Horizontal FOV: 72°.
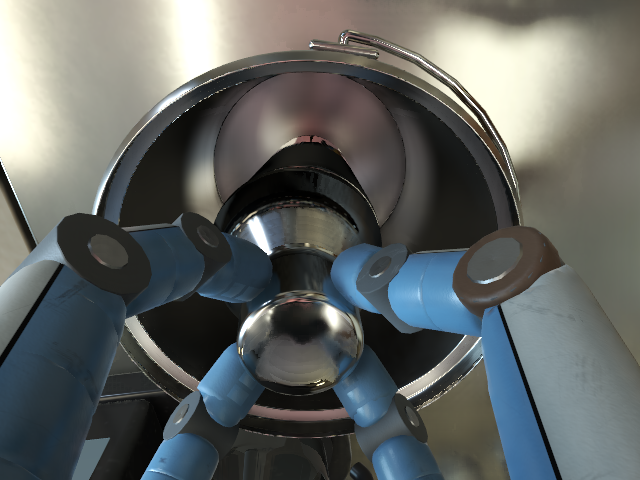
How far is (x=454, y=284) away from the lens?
3.84 inches

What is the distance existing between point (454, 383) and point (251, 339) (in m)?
0.12

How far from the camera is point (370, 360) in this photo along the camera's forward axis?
16.8 cm

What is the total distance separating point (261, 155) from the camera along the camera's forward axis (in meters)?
0.35

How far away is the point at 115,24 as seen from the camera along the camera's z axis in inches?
12.51

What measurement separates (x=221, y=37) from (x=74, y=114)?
131 millimetres

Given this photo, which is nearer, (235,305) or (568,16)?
(235,305)

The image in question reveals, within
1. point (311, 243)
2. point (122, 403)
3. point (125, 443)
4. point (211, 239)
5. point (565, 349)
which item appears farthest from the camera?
point (122, 403)

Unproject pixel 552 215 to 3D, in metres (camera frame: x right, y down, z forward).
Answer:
(0.204, -0.021, 0.385)

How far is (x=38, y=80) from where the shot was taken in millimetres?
332

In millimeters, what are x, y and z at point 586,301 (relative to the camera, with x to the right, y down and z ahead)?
(47, 11, 77)

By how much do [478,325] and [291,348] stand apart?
6.9 centimetres

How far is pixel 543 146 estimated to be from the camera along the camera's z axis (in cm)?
36.0

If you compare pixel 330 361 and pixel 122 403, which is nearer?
pixel 330 361

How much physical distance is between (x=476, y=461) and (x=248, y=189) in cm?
47.1

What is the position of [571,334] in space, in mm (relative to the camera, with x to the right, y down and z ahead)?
(40, 15, 70)

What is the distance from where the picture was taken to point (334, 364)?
0.499ft

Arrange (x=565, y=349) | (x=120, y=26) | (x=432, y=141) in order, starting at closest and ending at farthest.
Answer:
(x=565, y=349)
(x=432, y=141)
(x=120, y=26)

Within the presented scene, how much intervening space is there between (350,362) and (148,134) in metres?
0.12

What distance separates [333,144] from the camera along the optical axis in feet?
1.12

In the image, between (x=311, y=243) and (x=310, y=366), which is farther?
(x=311, y=243)

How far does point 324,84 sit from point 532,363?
0.30 m

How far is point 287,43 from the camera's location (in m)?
0.33
